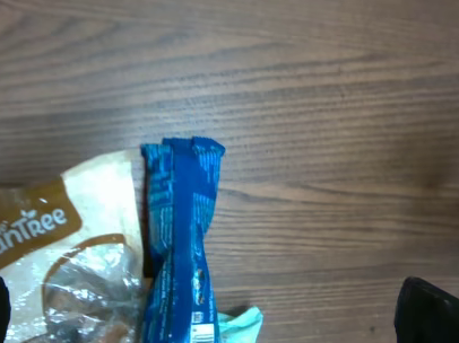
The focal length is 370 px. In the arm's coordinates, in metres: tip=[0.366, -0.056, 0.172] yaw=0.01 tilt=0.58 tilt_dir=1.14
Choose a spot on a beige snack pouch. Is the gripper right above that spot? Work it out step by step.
Beige snack pouch: pixel (49, 235)
Spot straight below the gripper: (132, 232)
Gap right in the picture ≈ -0.051 m
Gap up in the picture ≈ 0.001 m
Picture right, in the arm's axes = (cos(yaw), sin(yaw)) = (cos(0.01), sin(0.01)) = (1.000, 0.010)
Picture up, in the arm's axes = (-sin(yaw), cos(yaw)) = (-0.010, 1.000)
Move = gap right × picture right + gap up × picture up = -0.051 × (1.000, 0.010) + 0.001 × (-0.010, 1.000) = (-0.051, 0.000) m
Target = tip + move = (0.366, -0.056) + (-0.051, 0.000) = (0.315, -0.056) m
Distance to move = √((-0.051)² + 0.000²) = 0.051 m
Lined up (within 0.02 m)? 0.051 ≥ 0.02, so no
